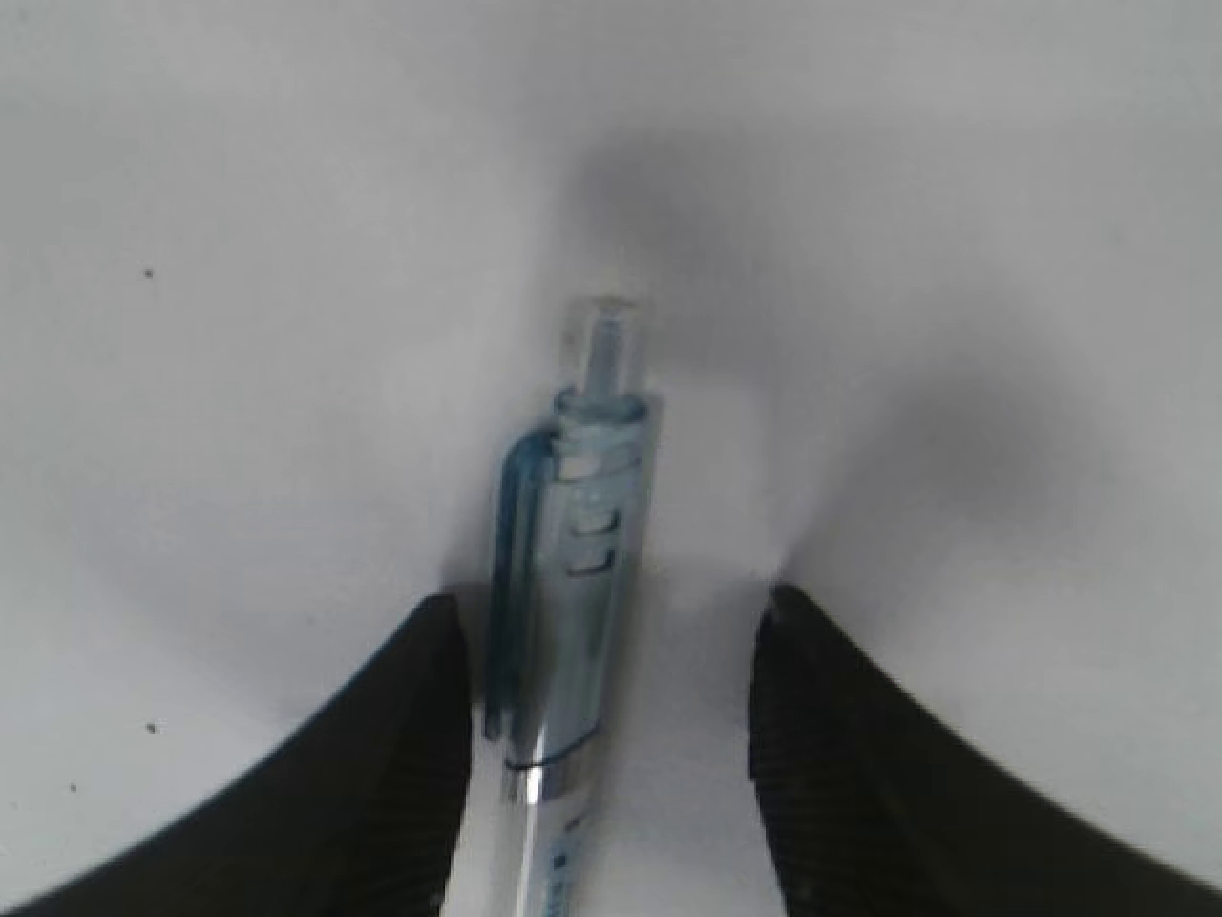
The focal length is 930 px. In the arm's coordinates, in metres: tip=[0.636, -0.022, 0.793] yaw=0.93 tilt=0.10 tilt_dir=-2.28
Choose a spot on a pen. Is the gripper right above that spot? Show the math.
Pen: pixel (573, 556)
Where the gripper would land: (606, 618)
Gap right in the image ≈ -0.003 m
Gap up in the image ≈ 0.015 m
Image right, in the arm's axes = (cos(yaw), sin(yaw)) = (cos(0.93), sin(0.93)) = (0.598, 0.802)
Image up, in the arm's axes = (-sin(yaw), cos(yaw)) = (-0.802, 0.598)
Move = gap right × image right + gap up × image up = -0.003 × (0.598, 0.802) + 0.015 × (-0.802, 0.598) = (-0.014, 0.007) m
Target = tip + move = (0.636, -0.022) + (-0.014, 0.007) = (0.622, -0.015) m
Distance to move = √((-0.014)² + 0.007²) = 0.016 m
Lined up (within 0.02 m)? 0.016 < 0.02, so yes
